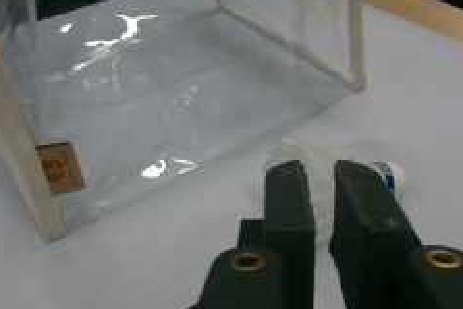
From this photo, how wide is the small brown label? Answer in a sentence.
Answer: I'd say 17 millimetres.
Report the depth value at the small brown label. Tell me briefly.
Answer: Around 224 millimetres.
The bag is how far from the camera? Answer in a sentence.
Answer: It's roughly 373 millimetres from the lens.
